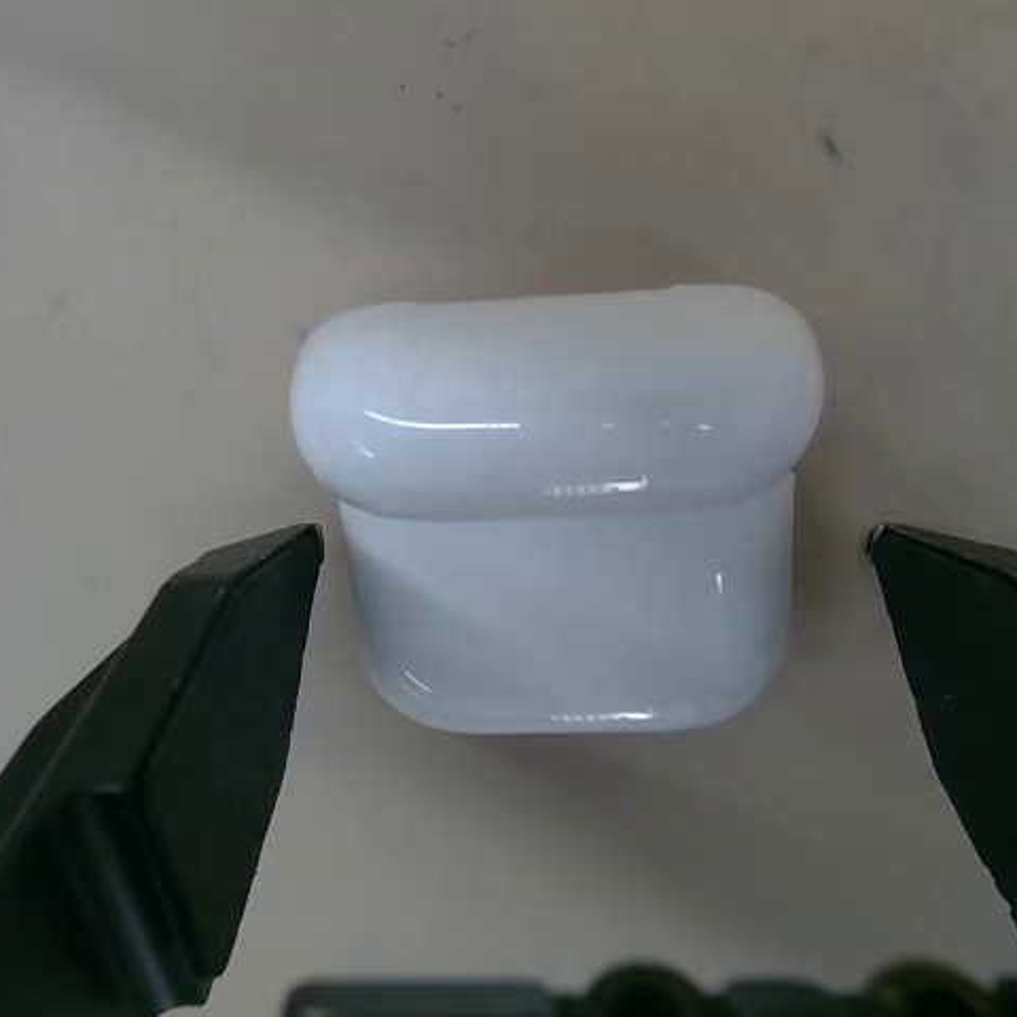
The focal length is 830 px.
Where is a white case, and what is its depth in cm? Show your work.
Location: (562, 511)
Opposite edges: (344, 529), (793, 501)
Size in the image = sqrt((793 - 344)^2 + (529 - 501)^2) = 450 px
Real size ≈ 4.8 cm
Depth = focal length * real size / size in the image = 830 * 4.8 / 450 = 8.9 cm
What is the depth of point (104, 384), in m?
0.11
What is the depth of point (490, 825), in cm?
10.5
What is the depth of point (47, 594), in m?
0.12
